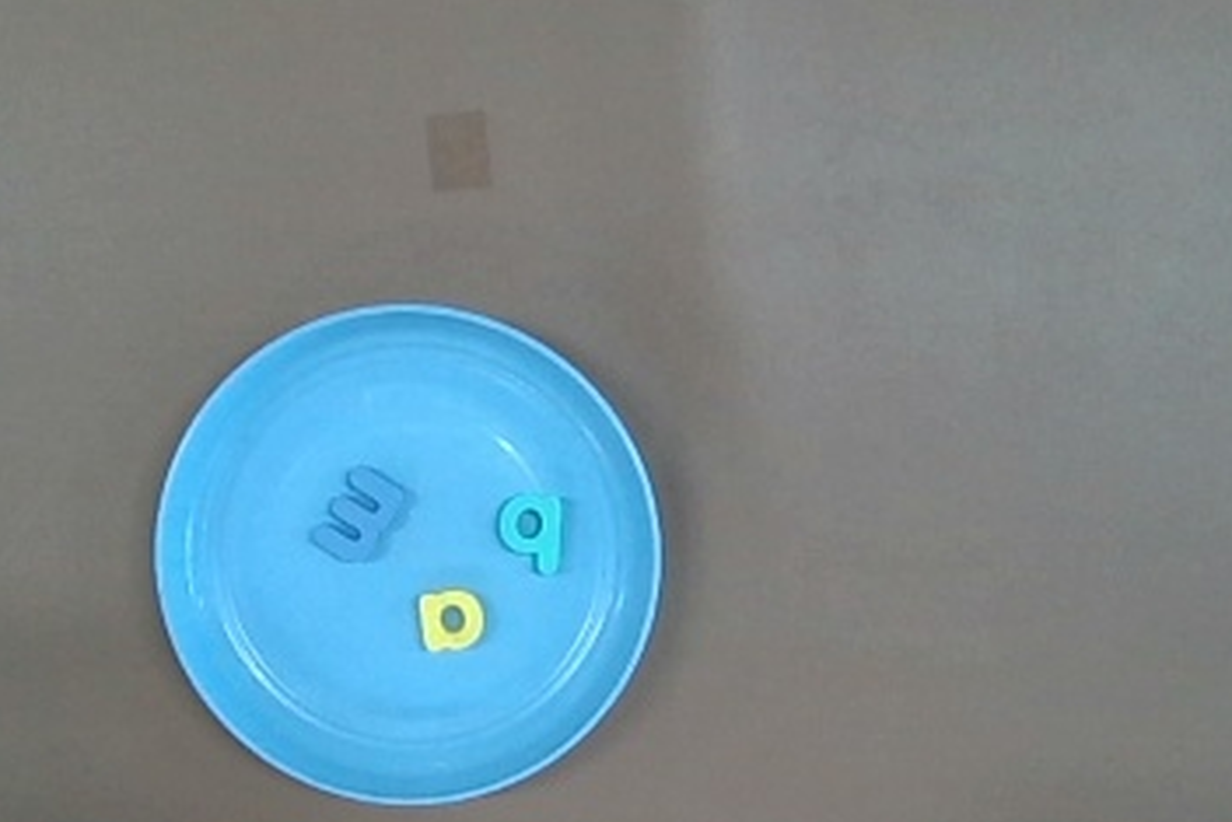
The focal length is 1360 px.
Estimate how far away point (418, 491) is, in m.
0.547
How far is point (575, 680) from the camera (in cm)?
54.9
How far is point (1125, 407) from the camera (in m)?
0.548
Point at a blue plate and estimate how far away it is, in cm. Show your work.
Position in the image: (295, 694)
Endpoints: (155, 554), (663, 554)
Span in pixels = 663 - 155 = 508 px
Actual span ~ 19.9 cm
Distance from the camera = focal length * actual span / span in pixels = 1360 * 19.9 / 508 = 53.3 cm
